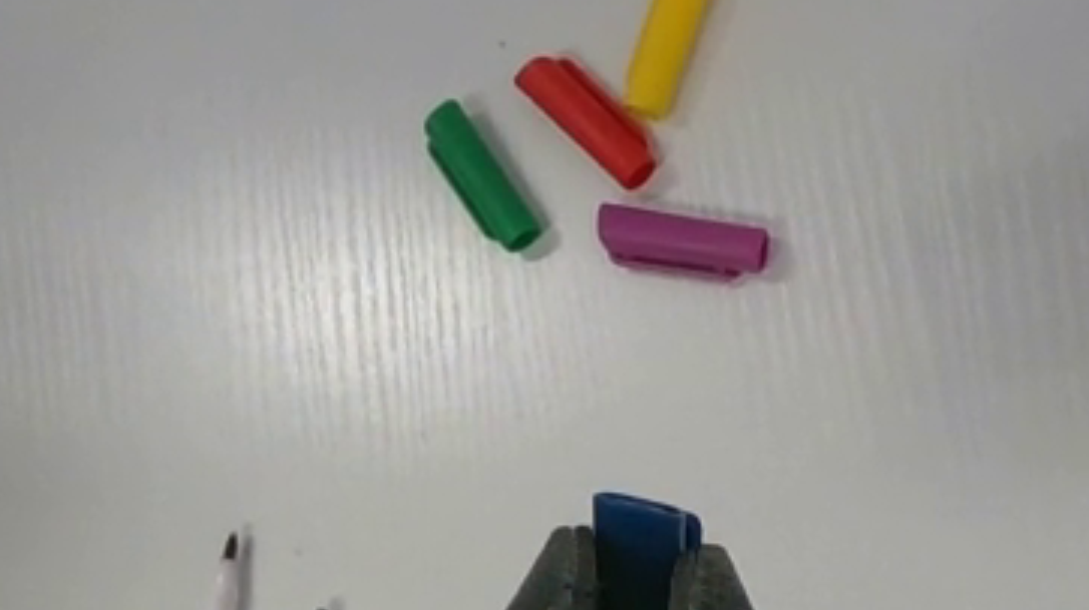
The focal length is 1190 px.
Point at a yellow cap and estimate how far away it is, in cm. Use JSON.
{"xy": [681, 4], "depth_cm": 29.1}
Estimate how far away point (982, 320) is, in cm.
27.5
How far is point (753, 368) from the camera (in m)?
0.287
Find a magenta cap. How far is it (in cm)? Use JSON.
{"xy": [648, 238], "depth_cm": 28.6}
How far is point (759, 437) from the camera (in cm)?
28.6
